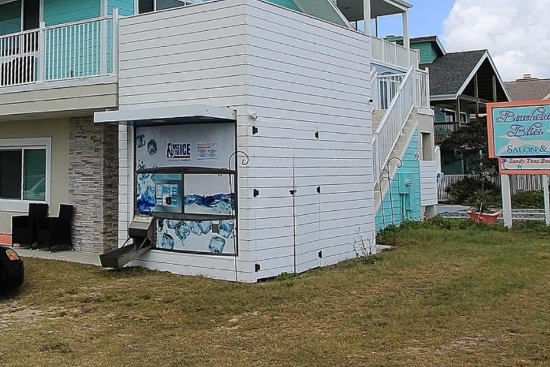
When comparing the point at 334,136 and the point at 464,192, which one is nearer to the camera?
the point at 334,136

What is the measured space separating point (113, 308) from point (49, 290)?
1.59 meters

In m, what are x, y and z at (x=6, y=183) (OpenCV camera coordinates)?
(-5.87, 0.02, 14.71)

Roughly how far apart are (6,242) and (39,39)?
190 inches

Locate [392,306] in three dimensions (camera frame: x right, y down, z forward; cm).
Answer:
(133, 142, 868)

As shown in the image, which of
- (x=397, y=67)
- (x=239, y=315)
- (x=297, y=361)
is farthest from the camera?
(x=397, y=67)

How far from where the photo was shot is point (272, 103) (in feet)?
35.0

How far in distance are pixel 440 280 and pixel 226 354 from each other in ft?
15.6

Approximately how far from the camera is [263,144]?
10.3 meters

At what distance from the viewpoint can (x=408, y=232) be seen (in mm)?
16335

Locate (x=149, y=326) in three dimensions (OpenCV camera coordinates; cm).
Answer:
(-138, 156, 773)

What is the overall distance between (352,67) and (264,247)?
4496mm

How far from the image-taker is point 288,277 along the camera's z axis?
420 inches

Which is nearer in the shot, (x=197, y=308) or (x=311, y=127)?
(x=197, y=308)

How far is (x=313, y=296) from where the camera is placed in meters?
9.20

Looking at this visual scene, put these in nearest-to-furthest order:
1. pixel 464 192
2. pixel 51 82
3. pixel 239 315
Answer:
pixel 239 315, pixel 51 82, pixel 464 192

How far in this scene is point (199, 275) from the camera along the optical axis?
10.6m

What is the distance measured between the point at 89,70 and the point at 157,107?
2.23 metres

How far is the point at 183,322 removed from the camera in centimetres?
790

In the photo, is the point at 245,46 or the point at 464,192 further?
the point at 464,192

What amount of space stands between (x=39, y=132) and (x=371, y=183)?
6750 mm

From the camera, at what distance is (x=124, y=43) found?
11.3 meters

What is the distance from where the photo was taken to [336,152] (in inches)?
495
